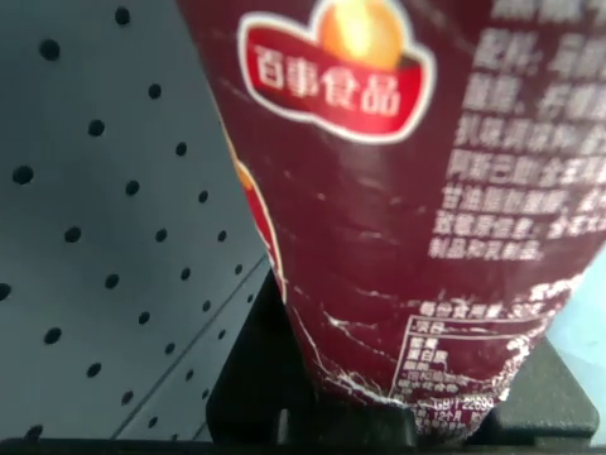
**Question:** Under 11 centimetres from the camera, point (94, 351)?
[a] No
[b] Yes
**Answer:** [a]

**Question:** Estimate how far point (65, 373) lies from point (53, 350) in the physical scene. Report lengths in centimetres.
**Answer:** 1.1 centimetres

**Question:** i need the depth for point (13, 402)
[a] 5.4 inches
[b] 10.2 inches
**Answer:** [a]

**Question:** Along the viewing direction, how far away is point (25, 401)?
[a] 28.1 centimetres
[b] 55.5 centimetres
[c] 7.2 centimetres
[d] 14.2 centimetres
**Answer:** [d]

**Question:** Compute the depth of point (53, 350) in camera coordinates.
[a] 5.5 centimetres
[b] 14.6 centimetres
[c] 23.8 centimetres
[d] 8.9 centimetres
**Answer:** [b]

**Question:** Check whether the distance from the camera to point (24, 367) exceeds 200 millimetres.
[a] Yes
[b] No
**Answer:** [b]

